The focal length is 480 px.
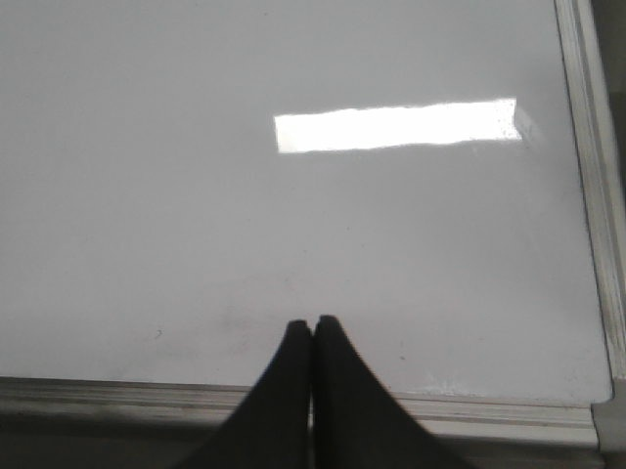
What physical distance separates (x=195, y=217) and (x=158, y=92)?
0.290 ft

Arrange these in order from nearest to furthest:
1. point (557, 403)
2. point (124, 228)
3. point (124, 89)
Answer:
point (557, 403)
point (124, 228)
point (124, 89)

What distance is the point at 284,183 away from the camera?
0.912 feet

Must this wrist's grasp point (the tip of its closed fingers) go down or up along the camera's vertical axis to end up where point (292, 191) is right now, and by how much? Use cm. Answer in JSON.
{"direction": "up", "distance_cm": 5.1}

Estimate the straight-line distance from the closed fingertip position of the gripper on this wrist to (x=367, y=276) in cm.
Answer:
14.3

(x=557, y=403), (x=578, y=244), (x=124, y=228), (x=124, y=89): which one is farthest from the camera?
(x=124, y=89)

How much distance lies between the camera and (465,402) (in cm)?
23.2

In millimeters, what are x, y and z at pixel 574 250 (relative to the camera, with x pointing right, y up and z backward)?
(132, -13, -248)

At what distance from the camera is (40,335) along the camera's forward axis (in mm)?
270

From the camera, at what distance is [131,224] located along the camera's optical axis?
11.12 inches

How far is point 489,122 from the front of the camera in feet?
0.891

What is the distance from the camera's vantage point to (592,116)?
0.871 feet

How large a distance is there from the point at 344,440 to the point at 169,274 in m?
0.221

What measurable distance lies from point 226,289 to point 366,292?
3.03 inches

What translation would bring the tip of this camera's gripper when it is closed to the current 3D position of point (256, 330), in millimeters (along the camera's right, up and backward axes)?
(-33, -25, -139)

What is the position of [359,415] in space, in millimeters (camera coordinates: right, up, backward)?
(7, -29, -74)

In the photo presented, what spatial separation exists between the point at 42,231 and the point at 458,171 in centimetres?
24.5

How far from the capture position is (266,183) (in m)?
0.279

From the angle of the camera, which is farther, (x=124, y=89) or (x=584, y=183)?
(x=124, y=89)

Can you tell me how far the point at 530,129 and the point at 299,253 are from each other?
14.5 cm

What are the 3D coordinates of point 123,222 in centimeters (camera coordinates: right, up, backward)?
(-11.4, 0.1, -28.3)

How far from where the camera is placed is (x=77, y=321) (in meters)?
0.269

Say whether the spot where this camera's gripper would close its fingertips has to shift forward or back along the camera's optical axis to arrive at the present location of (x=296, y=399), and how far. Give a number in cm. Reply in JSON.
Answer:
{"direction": "back", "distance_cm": 3.8}

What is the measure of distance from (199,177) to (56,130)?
10.2 centimetres

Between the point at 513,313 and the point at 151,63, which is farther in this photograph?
the point at 151,63

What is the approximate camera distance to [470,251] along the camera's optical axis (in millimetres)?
254
